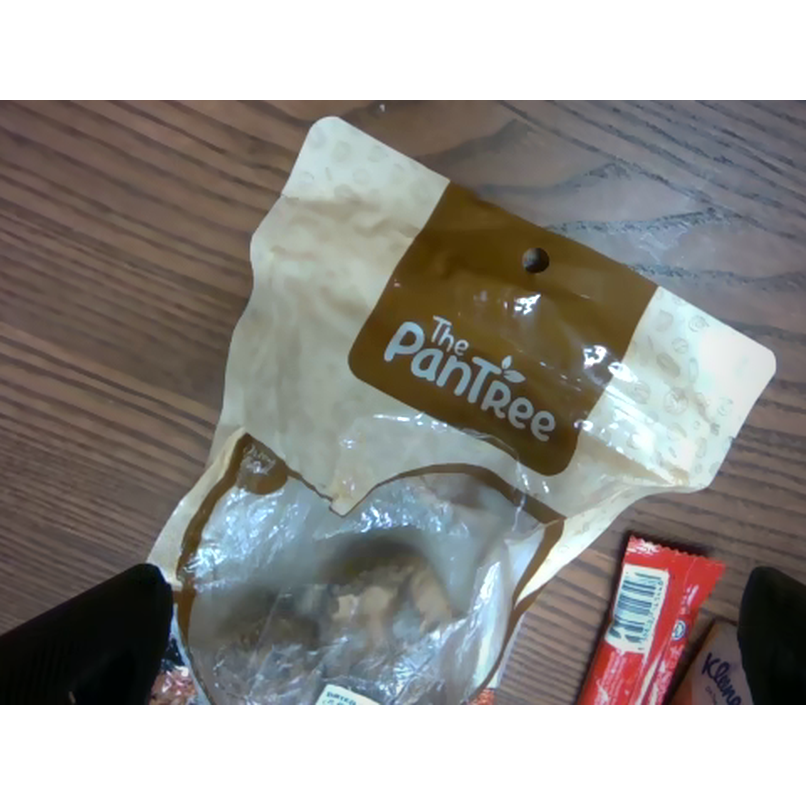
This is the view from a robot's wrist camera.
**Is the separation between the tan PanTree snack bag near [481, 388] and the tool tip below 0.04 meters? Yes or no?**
no

